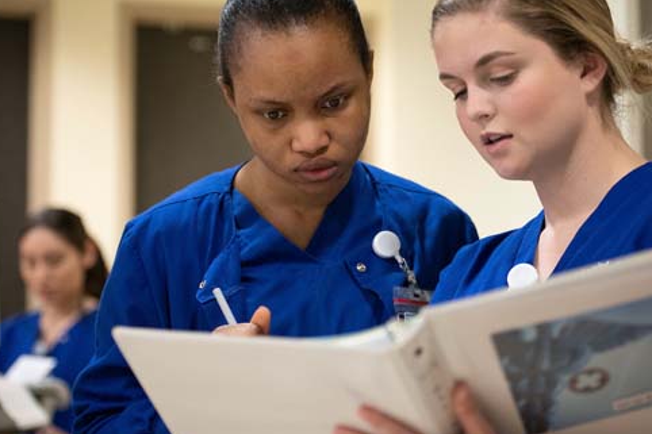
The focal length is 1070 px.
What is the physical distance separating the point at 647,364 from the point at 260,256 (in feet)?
2.10

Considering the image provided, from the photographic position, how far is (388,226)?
1.44m

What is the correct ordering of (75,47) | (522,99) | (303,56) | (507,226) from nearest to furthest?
1. (522,99)
2. (303,56)
3. (507,226)
4. (75,47)

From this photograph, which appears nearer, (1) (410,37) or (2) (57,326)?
(1) (410,37)

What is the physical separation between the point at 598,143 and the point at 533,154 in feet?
0.26

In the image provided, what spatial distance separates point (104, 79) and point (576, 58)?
384 centimetres

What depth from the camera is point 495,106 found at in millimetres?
1104

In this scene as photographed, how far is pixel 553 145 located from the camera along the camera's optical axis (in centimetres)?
111

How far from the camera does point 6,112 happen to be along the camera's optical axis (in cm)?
497

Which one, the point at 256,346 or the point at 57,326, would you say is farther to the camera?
the point at 57,326

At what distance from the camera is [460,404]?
2.92ft

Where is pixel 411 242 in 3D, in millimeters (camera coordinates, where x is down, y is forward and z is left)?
(34, 1435, -115)

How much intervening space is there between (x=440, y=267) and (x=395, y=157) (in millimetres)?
1952

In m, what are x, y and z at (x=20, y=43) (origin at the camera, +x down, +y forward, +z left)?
(-0.80, 4.96, 1.41)

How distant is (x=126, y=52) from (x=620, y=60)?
12.9 ft

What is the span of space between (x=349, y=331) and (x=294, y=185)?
208 mm

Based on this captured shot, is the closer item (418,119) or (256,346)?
(256,346)

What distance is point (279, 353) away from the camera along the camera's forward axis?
2.88 feet

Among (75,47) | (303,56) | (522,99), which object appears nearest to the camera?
(522,99)

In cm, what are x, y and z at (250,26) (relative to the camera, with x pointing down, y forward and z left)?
(-24, 133, 9)

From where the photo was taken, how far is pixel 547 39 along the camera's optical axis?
1.11 metres

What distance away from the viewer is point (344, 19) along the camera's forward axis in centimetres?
135

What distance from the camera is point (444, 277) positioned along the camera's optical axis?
1.32 m
